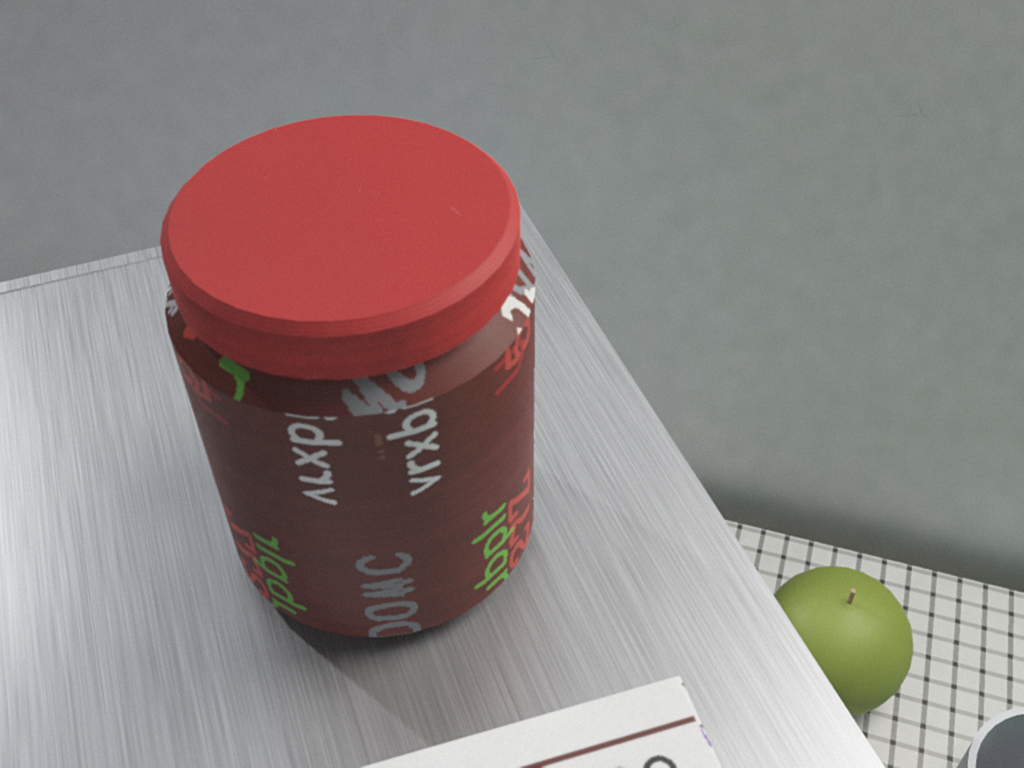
deeper of point [852, 650] and point [290, 361]	point [852, 650]
point [899, 422] vs the jar @ [360, 366] closest	the jar @ [360, 366]
point [732, 563] compared to point [846, 625], nearer	point [732, 563]
3D dist point [732, 563] to the jar @ [360, 366]	12.8 cm
straight-line distance point [846, 625] to point [920, 625]	10.4 cm
